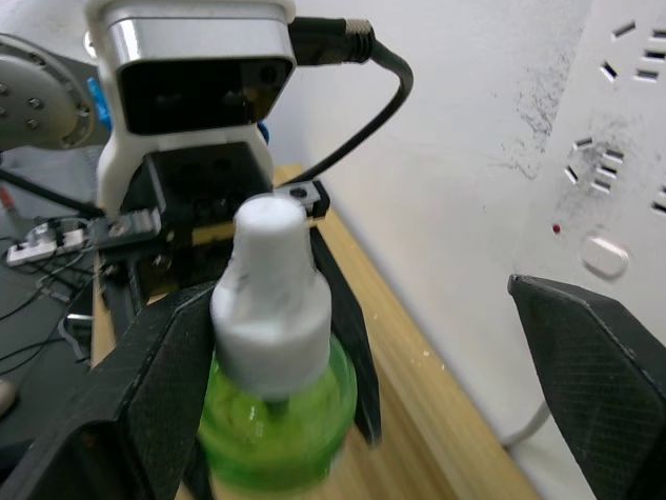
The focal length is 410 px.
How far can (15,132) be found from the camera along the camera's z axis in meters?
0.204

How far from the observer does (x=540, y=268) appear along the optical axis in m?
0.212

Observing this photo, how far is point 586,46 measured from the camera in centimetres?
16.9

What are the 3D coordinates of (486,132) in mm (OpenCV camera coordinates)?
(108, -82, 285)

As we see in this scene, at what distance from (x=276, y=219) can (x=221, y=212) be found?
5.6 centimetres

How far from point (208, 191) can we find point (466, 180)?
0.238 meters

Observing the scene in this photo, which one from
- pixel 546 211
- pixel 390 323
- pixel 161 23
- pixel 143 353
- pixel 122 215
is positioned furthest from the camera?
pixel 390 323

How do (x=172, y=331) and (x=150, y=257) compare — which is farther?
(x=150, y=257)

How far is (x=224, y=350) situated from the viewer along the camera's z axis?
0.289 ft

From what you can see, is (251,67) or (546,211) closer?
(251,67)

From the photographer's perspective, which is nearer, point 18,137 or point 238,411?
point 238,411

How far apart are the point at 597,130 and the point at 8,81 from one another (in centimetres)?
26.5

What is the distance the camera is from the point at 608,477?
6.8cm

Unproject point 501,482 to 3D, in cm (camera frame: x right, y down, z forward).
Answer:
(12.1, 16.8, 29.3)

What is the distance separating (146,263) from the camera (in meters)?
0.130

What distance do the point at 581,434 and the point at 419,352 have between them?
0.307m

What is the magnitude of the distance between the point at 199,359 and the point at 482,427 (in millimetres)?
306

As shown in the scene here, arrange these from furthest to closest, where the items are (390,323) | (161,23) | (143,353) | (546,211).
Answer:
1. (390,323)
2. (546,211)
3. (161,23)
4. (143,353)

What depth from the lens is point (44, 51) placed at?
18.5 cm

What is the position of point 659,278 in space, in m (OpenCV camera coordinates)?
(0.129, 0.011, 0.160)

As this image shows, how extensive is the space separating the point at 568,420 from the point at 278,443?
0.215 feet

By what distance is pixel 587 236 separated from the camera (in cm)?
18.3

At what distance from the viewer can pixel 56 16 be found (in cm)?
17.7
